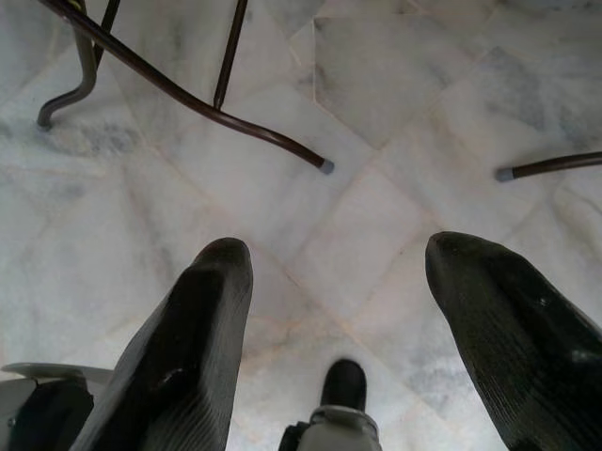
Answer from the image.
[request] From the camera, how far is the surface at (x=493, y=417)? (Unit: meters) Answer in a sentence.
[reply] Along the camera's viewing axis, the surface at (x=493, y=417) is 0.076 m out.
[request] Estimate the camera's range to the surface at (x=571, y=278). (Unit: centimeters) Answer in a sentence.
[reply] The surface at (x=571, y=278) has a depth from the camera of 64.5 cm.
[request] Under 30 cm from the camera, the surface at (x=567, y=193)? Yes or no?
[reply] no
